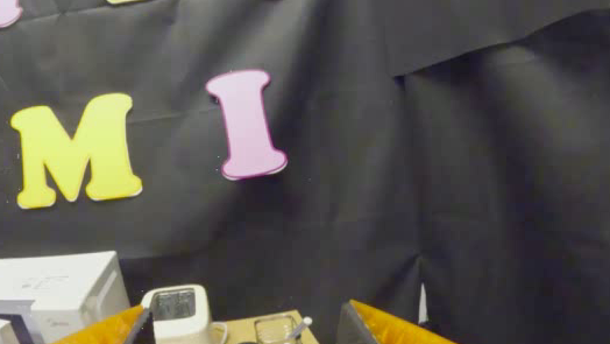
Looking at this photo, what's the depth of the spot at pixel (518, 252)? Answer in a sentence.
The distance between the lens and the spot at pixel (518, 252) is 67.5 centimeters.
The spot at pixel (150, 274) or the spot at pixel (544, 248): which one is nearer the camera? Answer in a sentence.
Of the spot at pixel (150, 274) and the spot at pixel (544, 248), the lower depth value goes to the spot at pixel (544, 248).
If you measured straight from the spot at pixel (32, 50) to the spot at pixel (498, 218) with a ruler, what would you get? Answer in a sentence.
The straight-line distance between the spot at pixel (32, 50) and the spot at pixel (498, 218) is 126.7 centimeters.
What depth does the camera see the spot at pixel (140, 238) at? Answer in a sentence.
From the lens, the spot at pixel (140, 238) is about 86.8 centimeters away.
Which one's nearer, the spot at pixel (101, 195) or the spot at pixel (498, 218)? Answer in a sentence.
Comparing the spot at pixel (101, 195) with the spot at pixel (498, 218), the nearer to the camera is the spot at pixel (498, 218).
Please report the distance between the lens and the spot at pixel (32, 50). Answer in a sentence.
The spot at pixel (32, 50) has a depth from the camera of 77.8 centimeters.
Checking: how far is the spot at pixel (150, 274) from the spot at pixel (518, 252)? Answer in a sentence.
The distance from the spot at pixel (150, 274) to the spot at pixel (518, 252) is 87.6 centimeters.
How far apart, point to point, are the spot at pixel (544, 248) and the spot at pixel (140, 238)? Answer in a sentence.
Measured in 3D, the distance from the spot at pixel (544, 248) to the spot at pixel (140, 238) is 92.7 centimeters.
